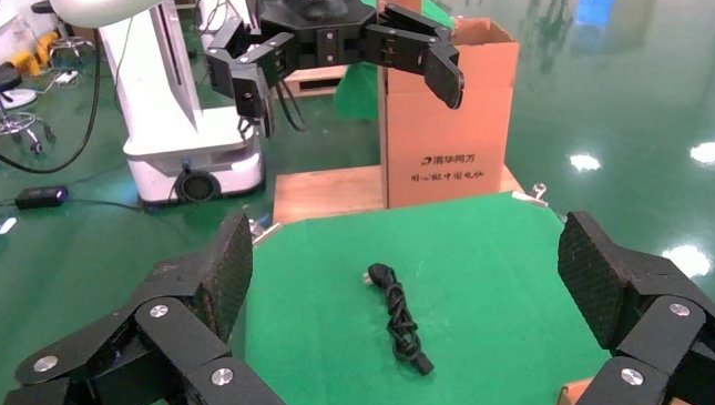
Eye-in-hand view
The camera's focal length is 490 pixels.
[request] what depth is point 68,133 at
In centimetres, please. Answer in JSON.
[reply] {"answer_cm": 308.5}
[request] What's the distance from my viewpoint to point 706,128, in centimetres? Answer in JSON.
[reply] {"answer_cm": 244.8}
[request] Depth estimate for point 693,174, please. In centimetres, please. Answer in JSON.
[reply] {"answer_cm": 212.1}
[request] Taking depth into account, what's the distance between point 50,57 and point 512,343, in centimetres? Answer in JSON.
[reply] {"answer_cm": 473.6}
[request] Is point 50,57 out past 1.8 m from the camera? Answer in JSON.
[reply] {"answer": true}
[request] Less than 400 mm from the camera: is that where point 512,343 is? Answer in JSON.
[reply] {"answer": false}
